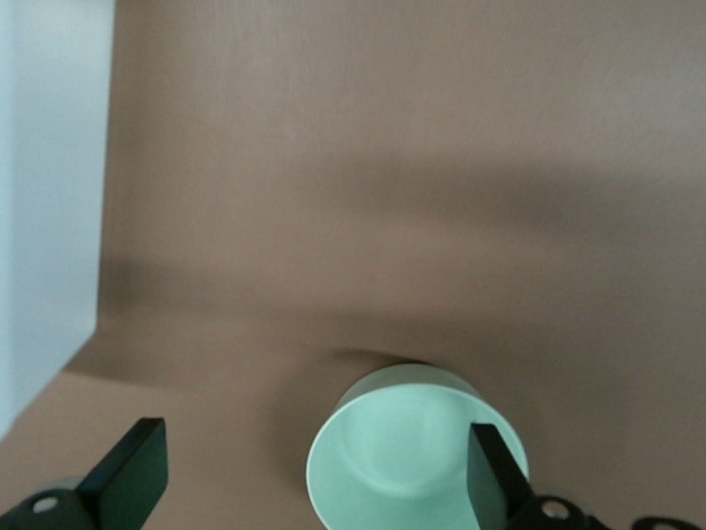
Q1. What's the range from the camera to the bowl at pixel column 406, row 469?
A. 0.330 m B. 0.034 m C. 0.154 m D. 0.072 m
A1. A

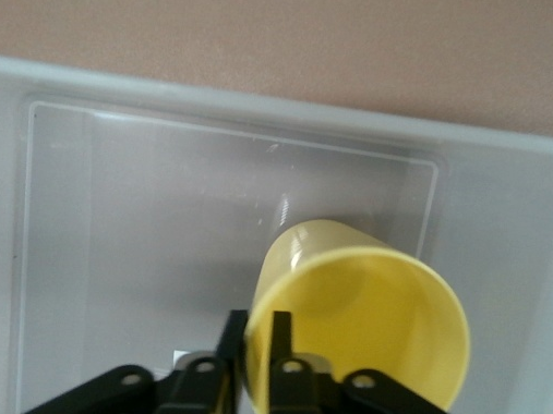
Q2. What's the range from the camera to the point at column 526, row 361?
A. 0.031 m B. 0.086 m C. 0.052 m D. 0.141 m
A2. D

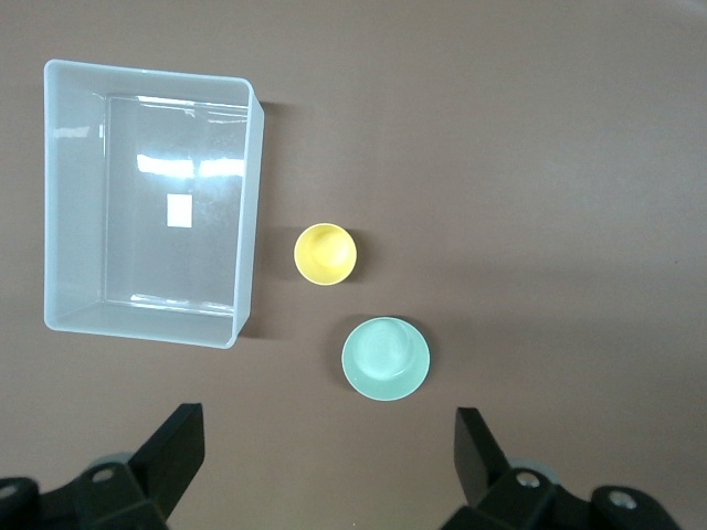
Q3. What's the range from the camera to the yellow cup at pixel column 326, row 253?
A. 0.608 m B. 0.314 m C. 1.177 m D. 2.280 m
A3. A

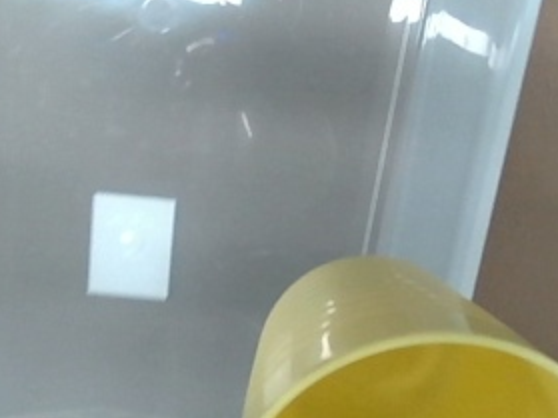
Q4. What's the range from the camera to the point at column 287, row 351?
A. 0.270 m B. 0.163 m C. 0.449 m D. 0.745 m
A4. B

